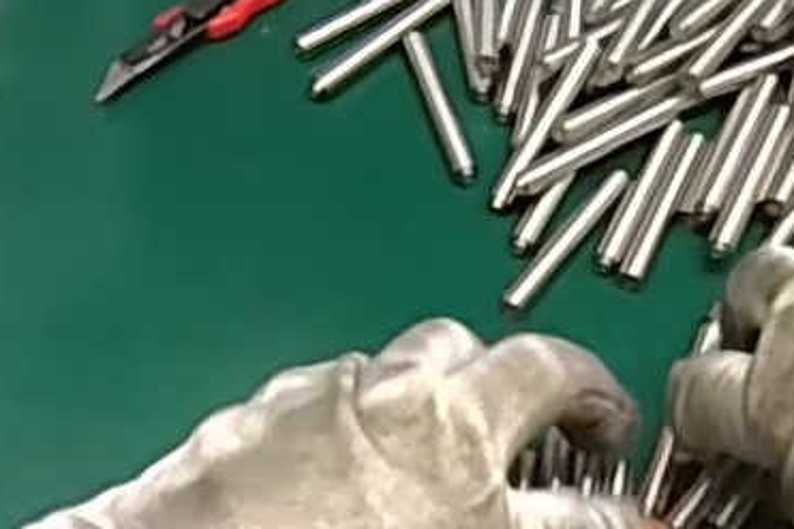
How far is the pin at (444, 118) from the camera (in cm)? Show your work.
Opposite edges: (412, 31), (468, 184)
Actual size ≈ 4.9 cm
Size in pixels = √((468 - 412)² + (184 - 31)²) = 163 px
Focal length ≈ 1370 px
Distance from the camera = focal length × actual size / size in pixels = 1370 × 4.9 / 163 = 41.2 cm
